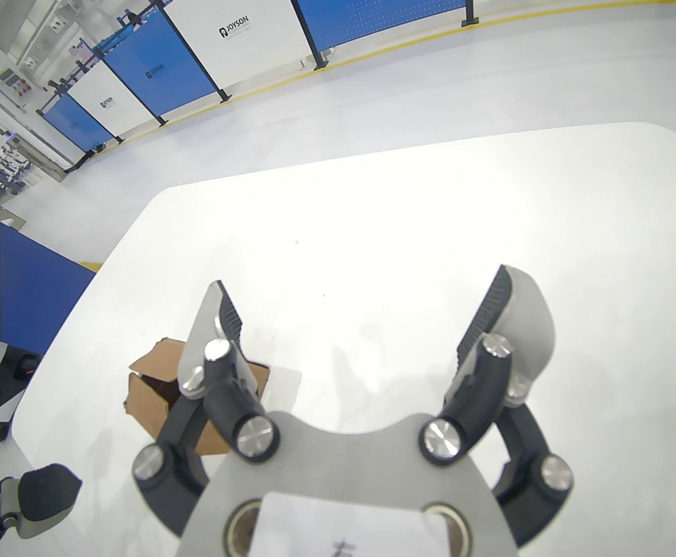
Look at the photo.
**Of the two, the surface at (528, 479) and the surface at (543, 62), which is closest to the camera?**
the surface at (528, 479)

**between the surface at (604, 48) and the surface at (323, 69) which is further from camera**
the surface at (323, 69)

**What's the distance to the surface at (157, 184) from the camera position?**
about 2.51m

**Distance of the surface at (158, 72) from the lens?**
about 3.04m

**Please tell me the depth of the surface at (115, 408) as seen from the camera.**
about 0.32m

